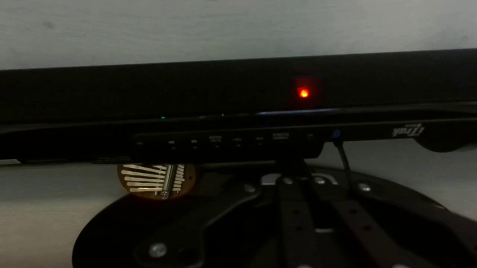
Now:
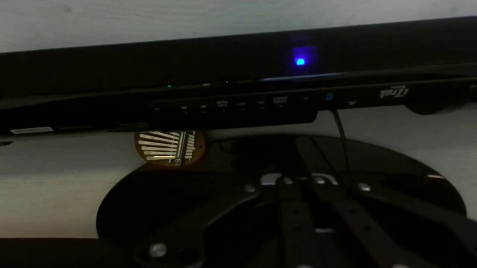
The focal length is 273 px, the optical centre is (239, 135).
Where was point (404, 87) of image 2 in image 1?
[420, 125]
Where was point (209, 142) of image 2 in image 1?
[200, 172]
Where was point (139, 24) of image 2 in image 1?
[127, 43]
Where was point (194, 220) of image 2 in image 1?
on the gripper
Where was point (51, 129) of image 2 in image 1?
[18, 162]
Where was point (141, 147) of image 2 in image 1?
[125, 178]
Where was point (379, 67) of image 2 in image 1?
[391, 103]
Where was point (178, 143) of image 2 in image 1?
[165, 173]
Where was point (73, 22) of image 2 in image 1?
[54, 40]
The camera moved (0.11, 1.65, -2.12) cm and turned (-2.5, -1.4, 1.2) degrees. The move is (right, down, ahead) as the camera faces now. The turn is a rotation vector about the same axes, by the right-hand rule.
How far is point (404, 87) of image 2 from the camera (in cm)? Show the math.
Match in image 1: (420, 125)
Lens distortion: small
Without the rotation = (420, 125) rotated by (2.5, 1.4, -1.2) degrees = (430, 109)
Parallax in x = 430 − 404 = 26 px
Pixels from centre = 430 − 239 = 191 px
Depth = (focal length × move right − pixels from centre × move ahead) / parallax = (273 × 0.11 − 191 × (-2.12)) / 26 = (30.03 − (-404.92)) / 26 = 434.95 / 26 = 16.7 cm
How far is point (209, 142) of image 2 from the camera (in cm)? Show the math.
Match in image 1: (200, 172)
Lens distortion: small
Without the rotation = (200, 172) rotated by (2.5, 1.4, -1.2) degrees = (208, 161)
Parallax in y = 161 − 142 = 19 px
Pixels from centre = 161 − 135 = 26 px
Depth = (focal length × move down − pixels from centre × move ahead) / parallax = (273 × 1.65 − 26 × (-2.12)) / 19 = (450.45 − (-55.12)) / 19 = 505.57 / 19 = 26.6 cm
